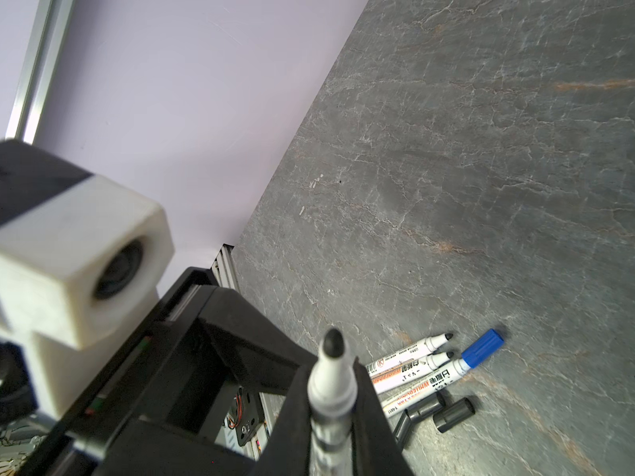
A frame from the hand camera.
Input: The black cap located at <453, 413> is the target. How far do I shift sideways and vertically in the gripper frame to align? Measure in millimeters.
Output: 106mm to the right, 145mm down
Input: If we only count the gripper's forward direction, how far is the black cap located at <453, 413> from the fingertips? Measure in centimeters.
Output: 7.3cm
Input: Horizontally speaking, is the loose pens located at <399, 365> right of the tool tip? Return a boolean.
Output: true
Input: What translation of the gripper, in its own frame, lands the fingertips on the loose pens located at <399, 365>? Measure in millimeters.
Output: 74mm to the right, 151mm down, 122mm forward
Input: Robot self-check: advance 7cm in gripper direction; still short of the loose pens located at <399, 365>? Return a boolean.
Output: true
